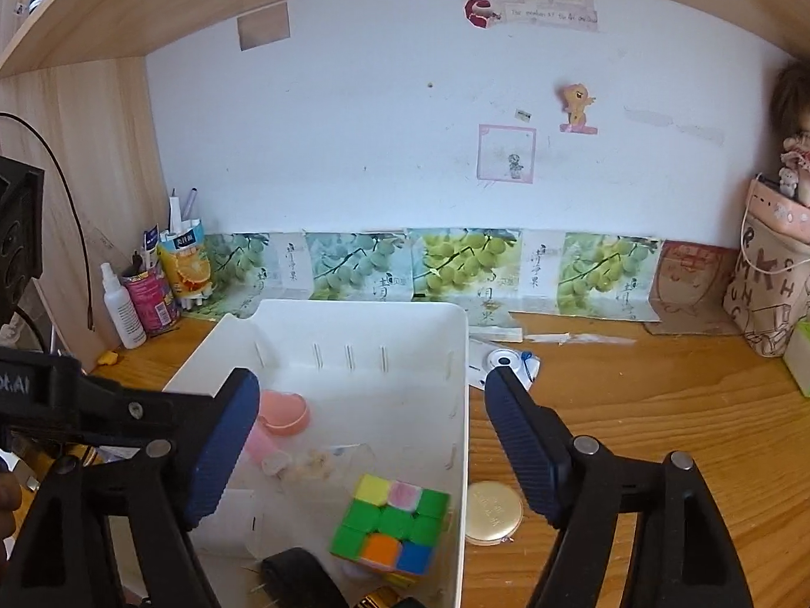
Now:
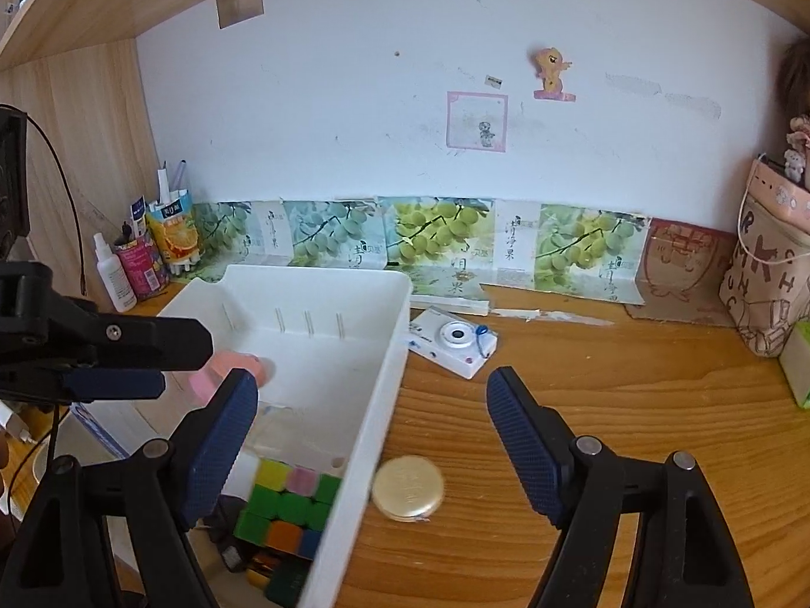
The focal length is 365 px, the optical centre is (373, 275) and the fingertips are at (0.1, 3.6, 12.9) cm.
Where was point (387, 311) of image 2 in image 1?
[438, 343]
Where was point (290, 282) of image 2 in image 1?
[330, 317]
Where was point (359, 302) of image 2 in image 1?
[406, 335]
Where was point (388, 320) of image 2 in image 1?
[440, 352]
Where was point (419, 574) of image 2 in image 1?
[511, 592]
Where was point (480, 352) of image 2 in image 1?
[528, 377]
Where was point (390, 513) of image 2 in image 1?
[474, 538]
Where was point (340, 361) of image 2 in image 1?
[385, 395]
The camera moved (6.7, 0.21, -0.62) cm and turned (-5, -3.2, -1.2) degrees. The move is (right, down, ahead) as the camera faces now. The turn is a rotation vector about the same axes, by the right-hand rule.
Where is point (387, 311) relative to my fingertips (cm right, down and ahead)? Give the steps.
In image 1: (438, 343)
Lens distortion: small
Without the rotation = (438, 343) rotated by (5, 3.2, 1.2) degrees = (457, 313)
Parallax in x = 457 - 387 = 70 px
Pixels from centre = 457 - 373 = 84 px
Depth = (focal length * move right - pixels from centre * move ahead) / parallax = (365 * 6.7 - 84 * (-0.62)) / 70 = (2445.5 - (-52.08)) / 70 = 2497.58 / 70 = 35.7 cm
Right of the camera = (x - centre x) * depth / focal length = (387 - 373) * 35.7 / 365 = 1.4 cm
Down from the camera = (y - centre y) * depth / focal length = (311 - 275) * 35.7 / 365 = 3.5 cm
Offset = (right, down, depth) - fingertips = (1.4, 3.5, 35.7) - (0.1, 3.6, 12.9) = (1.3, -0.1, 22.8) cm
Would the fingertips close on that exact spot? no
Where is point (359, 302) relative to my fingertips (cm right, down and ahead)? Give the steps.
In image 1: (406, 335)
Lens distortion: small
Without the rotation = (406, 335) rotated by (5, 3.2, 1.2) degrees = (425, 304)
Parallax in x = 425 - 359 = 66 px
Pixels from centre = 425 - 373 = 52 px
Depth = (focal length * move right - pixels from centre * move ahead) / parallax = (365 * 6.7 - 52 * (-0.62)) / 66 = (2445.5 - (-32.24)) / 66 = 2477.74 / 66 = 37.5 cm
Right of the camera = (x - centre x) * depth / focal length = (359 - 373) * 37.5 / 365 = -1.4 cm
Down from the camera = (y - centre y) * depth / focal length = (302 - 275) * 37.5 / 365 = 2.8 cm
Offset = (right, down, depth) - fingertips = (-1.4, 2.8, 37.5) - (0.1, 3.6, 12.9) = (-1.5, -0.8, 24.6) cm
Would the fingertips close on that exact spot? no
